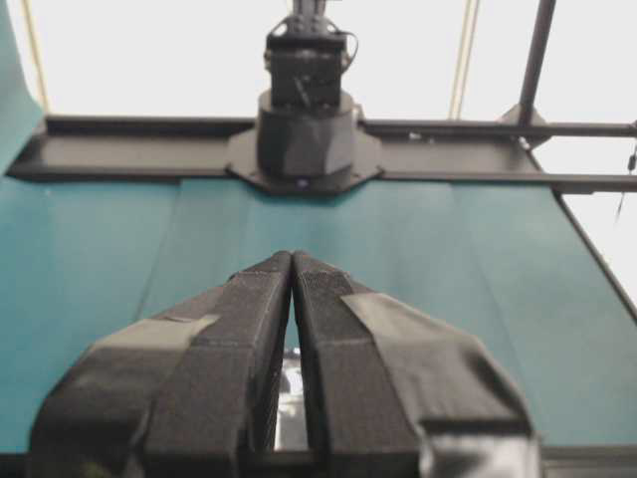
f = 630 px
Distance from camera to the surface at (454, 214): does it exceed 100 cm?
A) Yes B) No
B

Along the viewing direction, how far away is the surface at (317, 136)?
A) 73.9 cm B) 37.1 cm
A

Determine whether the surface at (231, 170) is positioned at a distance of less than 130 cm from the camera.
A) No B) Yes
B

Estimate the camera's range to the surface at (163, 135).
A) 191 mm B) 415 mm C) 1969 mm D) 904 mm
D

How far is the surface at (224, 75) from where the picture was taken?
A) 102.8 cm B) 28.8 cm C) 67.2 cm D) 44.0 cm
A

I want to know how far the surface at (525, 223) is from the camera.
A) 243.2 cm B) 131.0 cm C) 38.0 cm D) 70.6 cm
D

